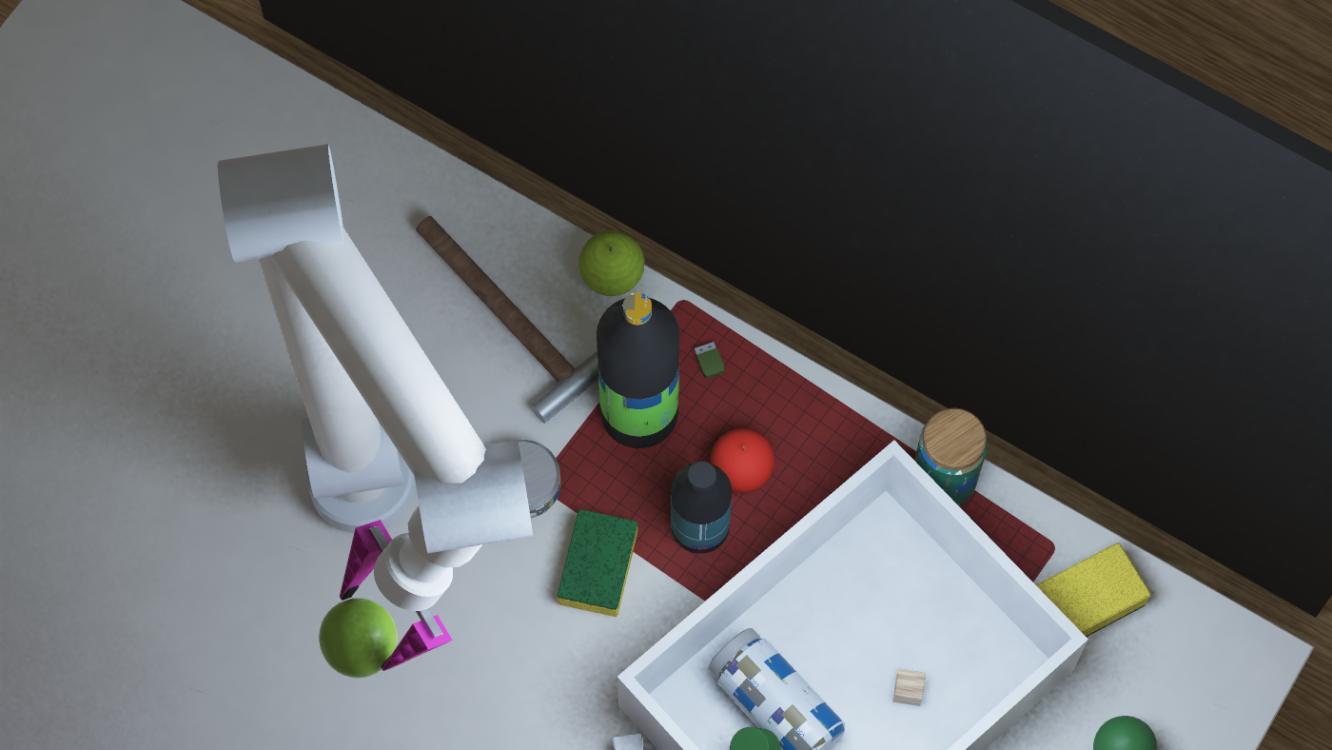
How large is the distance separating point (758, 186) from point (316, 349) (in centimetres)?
106.7

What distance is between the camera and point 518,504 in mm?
2667

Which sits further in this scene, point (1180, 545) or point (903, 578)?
point (1180, 545)

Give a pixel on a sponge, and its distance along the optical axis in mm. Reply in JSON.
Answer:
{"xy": [1097, 590], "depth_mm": 3229}

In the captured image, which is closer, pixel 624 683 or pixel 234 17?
pixel 624 683

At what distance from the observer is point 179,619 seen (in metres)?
3.257

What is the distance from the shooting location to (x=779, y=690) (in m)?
3.152

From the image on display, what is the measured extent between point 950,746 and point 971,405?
3.236 ft

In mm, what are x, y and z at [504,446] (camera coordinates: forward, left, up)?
(2692, 147, -65)

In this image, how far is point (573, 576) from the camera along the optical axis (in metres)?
3.241

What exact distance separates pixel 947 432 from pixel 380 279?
0.691 meters

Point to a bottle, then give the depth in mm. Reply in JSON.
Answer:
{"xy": [700, 507], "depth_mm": 3165}

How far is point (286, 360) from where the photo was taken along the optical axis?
11.056 ft

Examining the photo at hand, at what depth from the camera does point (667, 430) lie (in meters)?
3.316

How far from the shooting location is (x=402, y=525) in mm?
3297

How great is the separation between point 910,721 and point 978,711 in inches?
2.95

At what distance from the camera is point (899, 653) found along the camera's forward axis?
324.1cm

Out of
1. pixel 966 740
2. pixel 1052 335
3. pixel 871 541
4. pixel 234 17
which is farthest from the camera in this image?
pixel 234 17

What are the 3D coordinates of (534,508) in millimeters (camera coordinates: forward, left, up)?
(3271, 146, -148)
